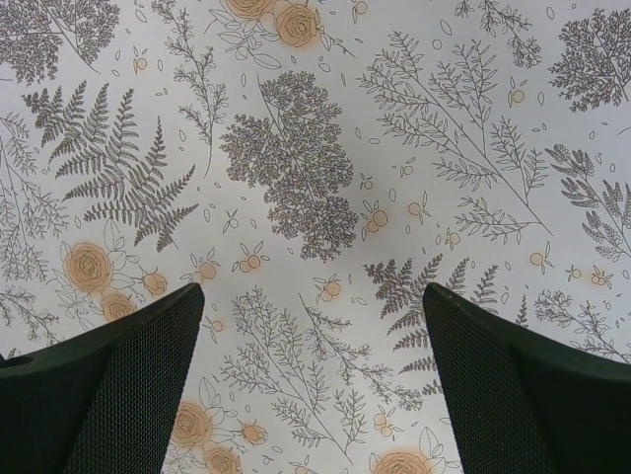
Estimate the camera's range to the flowery cloth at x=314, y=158.
Options: 11 in | 23 in
11 in
